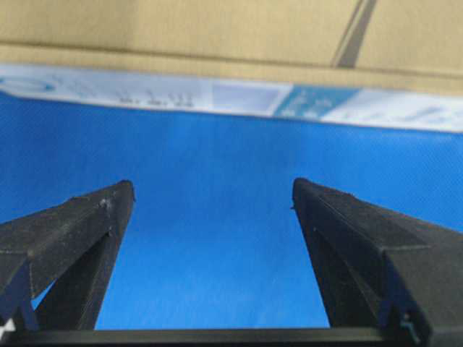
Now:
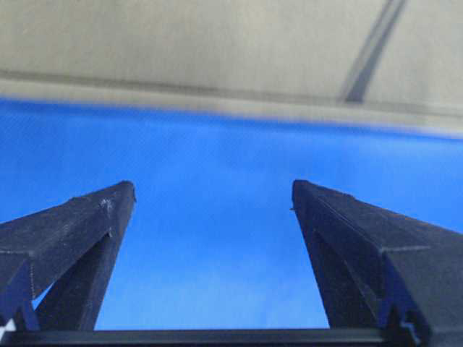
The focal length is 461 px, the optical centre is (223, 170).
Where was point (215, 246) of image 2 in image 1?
[211, 243]
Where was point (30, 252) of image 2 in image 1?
on the gripper
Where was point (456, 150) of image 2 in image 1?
[445, 145]
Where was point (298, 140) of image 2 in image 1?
[292, 137]
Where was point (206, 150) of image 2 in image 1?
[203, 146]
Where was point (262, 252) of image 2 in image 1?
[258, 250]
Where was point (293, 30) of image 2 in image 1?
out of view
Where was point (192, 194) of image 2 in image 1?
[188, 190]
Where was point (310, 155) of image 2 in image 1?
[305, 151]
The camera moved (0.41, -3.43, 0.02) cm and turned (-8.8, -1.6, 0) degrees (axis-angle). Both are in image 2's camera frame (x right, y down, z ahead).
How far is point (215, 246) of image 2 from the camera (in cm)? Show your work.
Match in image 1: (211, 243)
Lens distortion: small
With the camera's turn undone = (211, 243) rotated by (8.8, 1.6, 0) degrees = (224, 172)
Shift in y = 172 - 246 = -74 px
Pixels from centre = 172 - 170 = 2 px
Depth = (focal length * move down - pixels from centre * move ahead) / shift = (461 * (-3.43) - 2 * 0.02) / (-74) = (-1581.23 - 0.04) / (-74) = -1581.27 / (-74) = 21.4 cm
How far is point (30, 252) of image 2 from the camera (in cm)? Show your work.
Match in image 1: it moves with the camera, so can't triangulate
Depth ≈ 9.6 cm
